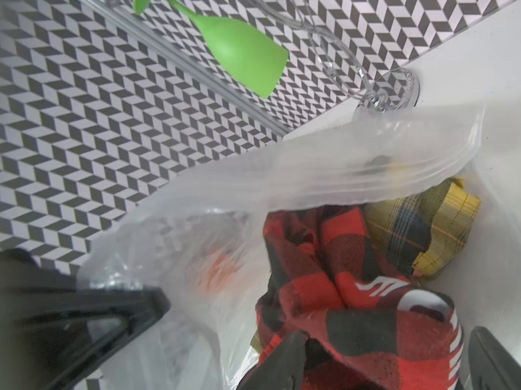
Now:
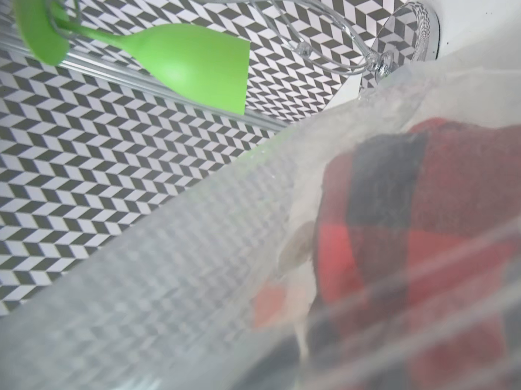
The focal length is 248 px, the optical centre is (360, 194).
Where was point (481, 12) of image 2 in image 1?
[443, 90]
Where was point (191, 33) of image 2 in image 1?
[249, 31]
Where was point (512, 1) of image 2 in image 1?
[460, 90]
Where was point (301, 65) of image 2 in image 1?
[308, 79]
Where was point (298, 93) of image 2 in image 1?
[296, 100]
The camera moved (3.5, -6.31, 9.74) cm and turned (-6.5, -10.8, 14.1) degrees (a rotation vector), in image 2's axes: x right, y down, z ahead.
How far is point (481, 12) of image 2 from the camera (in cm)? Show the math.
Match in image 1: (443, 90)
Lens distortion: small, but non-square pixels can throw off triangulation
Depth ~ 21.6 cm
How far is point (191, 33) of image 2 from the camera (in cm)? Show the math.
Match in image 1: (249, 31)
Lens distortion: small, but non-square pixels can throw off triangulation
Depth ~ 26.4 cm
